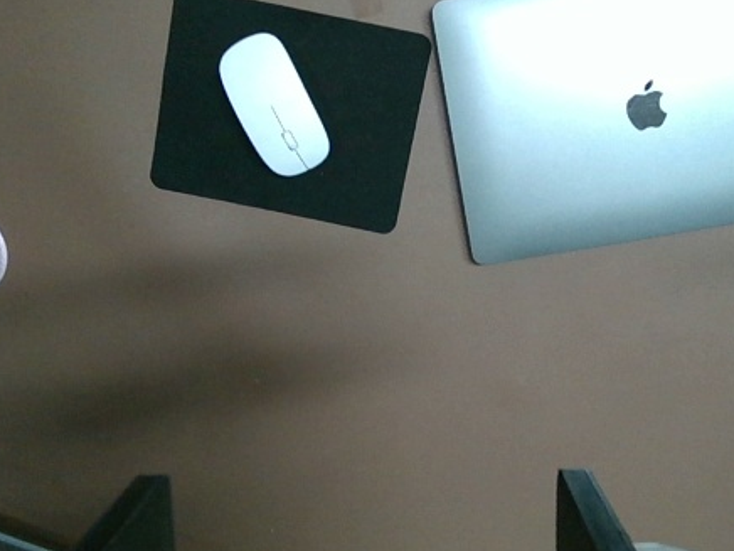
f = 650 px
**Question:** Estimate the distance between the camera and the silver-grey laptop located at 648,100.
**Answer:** 48.5 cm

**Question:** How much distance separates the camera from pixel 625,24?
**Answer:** 47.3 cm

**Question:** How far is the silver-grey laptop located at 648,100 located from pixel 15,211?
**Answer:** 52.7 cm

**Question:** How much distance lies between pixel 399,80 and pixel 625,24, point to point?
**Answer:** 17.7 cm

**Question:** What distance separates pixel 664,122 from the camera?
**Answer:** 48.8 cm

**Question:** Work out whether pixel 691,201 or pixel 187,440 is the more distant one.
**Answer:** pixel 187,440

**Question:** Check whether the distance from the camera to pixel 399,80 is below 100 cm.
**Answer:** yep

